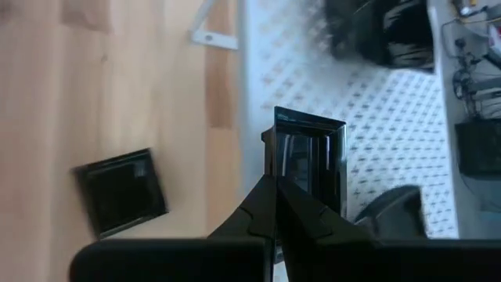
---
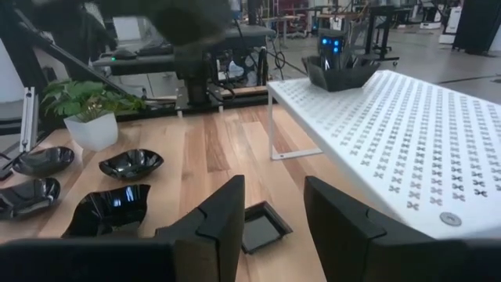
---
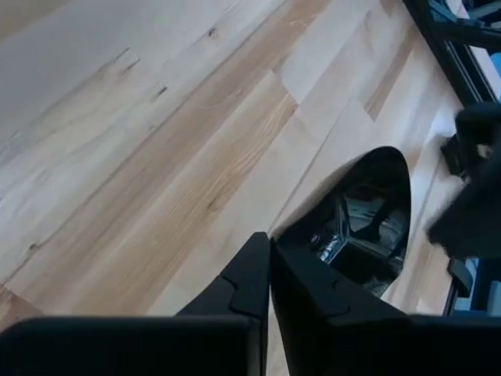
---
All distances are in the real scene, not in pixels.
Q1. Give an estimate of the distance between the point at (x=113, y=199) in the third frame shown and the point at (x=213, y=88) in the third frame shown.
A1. Estimated: 4.7 in.

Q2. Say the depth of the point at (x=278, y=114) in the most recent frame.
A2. That's 12.3 in.

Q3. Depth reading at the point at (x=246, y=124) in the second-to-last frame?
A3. It's roughly 23.6 in from the lens.

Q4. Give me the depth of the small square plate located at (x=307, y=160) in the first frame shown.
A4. That's 5.2 in.

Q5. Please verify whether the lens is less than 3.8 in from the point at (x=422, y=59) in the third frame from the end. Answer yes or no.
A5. no

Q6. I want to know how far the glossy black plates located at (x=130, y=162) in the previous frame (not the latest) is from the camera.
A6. Its depth is about 17.2 in.

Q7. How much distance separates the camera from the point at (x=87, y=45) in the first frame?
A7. Close to 8.9 in.

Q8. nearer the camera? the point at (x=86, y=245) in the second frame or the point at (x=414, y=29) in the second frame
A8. Closer: the point at (x=86, y=245) in the second frame

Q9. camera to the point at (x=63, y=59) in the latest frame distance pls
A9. Close to 8.3 in.

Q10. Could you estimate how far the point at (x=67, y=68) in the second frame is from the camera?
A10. Its depth is about 22.8 in.

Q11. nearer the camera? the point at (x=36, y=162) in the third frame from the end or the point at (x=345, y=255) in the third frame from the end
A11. It's the point at (x=345, y=255) in the third frame from the end.

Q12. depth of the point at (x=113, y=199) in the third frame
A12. It's 8.5 in away.

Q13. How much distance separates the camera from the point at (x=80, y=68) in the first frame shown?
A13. Maybe 8.7 in.

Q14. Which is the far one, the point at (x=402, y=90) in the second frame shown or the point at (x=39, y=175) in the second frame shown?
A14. Farther: the point at (x=39, y=175) in the second frame shown

